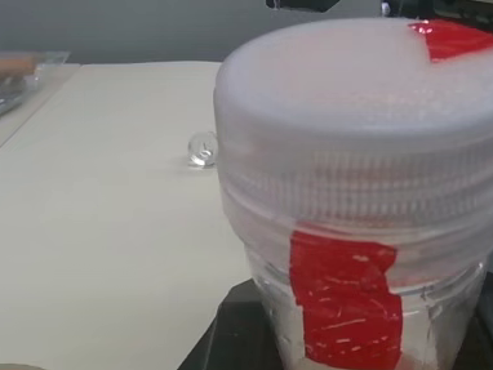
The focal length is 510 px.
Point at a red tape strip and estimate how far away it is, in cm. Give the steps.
Pixel: (352, 317)
Edges: (295, 299), (400, 304)
Apparent span = √((400 - 295)² + (304 - 299)²) = 105 px
True span ≈ 1.2 cm
Depth = focal length × true span / apparent span = 510 × 1.2 / 105 = 5.8 cm
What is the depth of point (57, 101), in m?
0.552
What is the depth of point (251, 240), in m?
0.060
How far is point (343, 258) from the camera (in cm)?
5.5
